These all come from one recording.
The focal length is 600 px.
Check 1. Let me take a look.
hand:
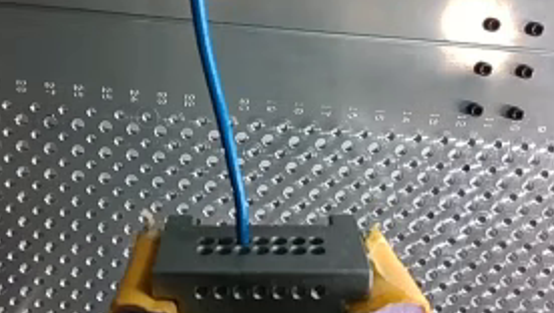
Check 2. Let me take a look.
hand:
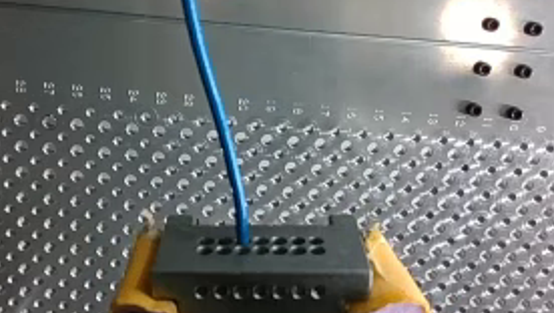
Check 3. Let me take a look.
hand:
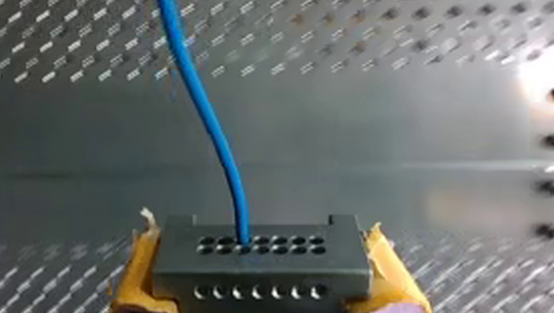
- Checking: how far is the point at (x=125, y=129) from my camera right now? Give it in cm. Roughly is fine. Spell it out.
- Forty-two centimetres.
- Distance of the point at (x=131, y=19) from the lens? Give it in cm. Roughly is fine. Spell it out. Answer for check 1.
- Forty-two centimetres.
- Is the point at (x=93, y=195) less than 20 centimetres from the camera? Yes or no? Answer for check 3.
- No.
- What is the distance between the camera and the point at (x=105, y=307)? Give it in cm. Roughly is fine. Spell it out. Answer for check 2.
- Forty-eight centimetres.
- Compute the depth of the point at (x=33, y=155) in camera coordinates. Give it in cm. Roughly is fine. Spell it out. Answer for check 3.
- Forty-three centimetres.
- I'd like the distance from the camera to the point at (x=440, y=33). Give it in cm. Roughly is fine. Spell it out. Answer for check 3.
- Forty centimetres.
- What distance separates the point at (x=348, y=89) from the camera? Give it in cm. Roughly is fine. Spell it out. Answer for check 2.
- Forty-four centimetres.
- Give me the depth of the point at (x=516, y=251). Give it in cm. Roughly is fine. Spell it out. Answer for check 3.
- Forty-two centimetres.
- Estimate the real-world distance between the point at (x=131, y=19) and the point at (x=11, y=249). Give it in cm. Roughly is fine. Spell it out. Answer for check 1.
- Twenty centimetres.
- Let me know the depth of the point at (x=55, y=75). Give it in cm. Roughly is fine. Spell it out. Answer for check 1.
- Forty-three centimetres.
